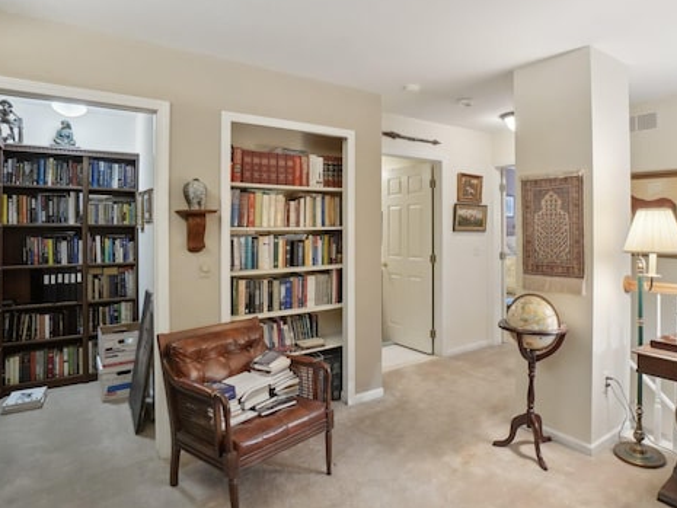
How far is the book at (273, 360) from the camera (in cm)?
258.0
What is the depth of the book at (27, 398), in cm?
338.3
